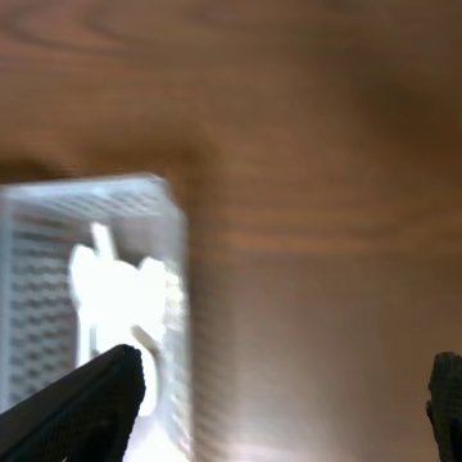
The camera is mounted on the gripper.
The left/right gap between the gripper fingers and the white basket located at (46, 212) measures 0.200 meters left.
Along where the gripper points, the separation between its tips and the white basket located at (46, 212) is 0.247 meters.
